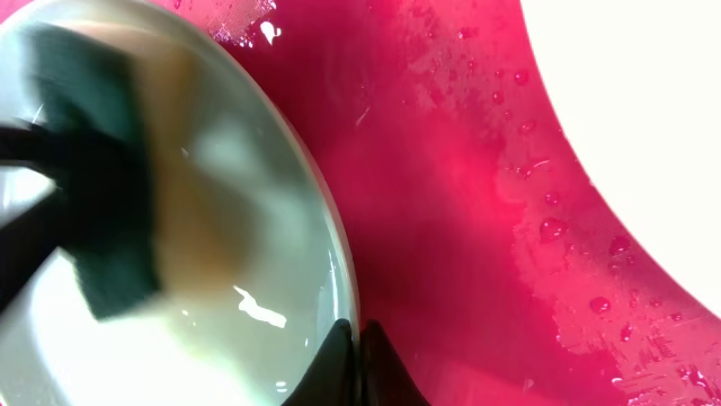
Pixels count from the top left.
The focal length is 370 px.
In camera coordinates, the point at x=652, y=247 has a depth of 61 millimeters.
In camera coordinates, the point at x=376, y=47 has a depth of 93 millimeters.
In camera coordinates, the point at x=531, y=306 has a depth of 88 millimeters.
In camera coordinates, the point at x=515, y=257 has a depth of 88 millimeters.
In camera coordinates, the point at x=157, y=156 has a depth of 113 millimeters.
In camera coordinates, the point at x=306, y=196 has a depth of 100 millimeters.
